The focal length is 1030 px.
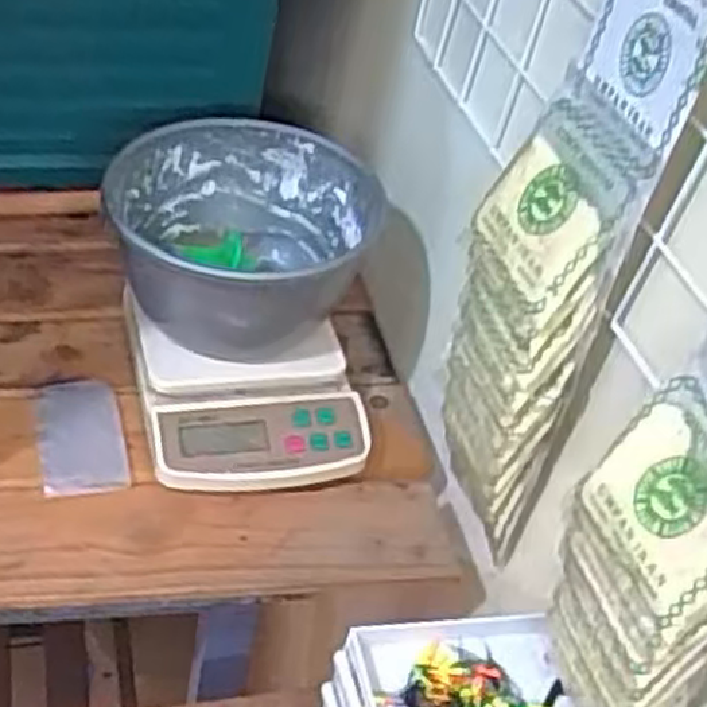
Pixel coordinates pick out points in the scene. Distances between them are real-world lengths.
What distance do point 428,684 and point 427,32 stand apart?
48.0cm

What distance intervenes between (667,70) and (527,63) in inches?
6.41

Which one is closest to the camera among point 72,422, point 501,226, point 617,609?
point 617,609

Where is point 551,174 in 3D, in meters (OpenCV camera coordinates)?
(0.101, -0.093, 0.594)

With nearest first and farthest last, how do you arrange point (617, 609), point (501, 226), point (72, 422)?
point (617, 609) → point (501, 226) → point (72, 422)

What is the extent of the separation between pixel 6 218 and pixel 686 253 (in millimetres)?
589

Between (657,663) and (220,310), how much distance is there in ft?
1.18

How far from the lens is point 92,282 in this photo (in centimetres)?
88.3

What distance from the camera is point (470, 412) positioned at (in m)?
0.69

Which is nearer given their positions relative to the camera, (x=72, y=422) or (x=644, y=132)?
(x=644, y=132)

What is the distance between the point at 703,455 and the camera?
49.5 centimetres

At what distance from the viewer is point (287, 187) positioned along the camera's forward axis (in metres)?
0.84

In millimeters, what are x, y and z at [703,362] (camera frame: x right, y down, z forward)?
(155, 7, 508)

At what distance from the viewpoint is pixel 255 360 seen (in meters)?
0.77

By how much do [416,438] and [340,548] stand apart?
13.9 centimetres

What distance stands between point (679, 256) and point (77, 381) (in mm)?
430

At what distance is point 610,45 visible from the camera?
1.857 ft

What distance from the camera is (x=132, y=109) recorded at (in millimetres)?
941

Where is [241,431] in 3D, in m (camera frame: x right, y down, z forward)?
(-0.082, 0.057, 0.739)

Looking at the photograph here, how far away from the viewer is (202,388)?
754 millimetres

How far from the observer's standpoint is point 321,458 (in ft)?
2.43

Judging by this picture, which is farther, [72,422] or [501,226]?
[72,422]

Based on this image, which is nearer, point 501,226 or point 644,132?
point 644,132
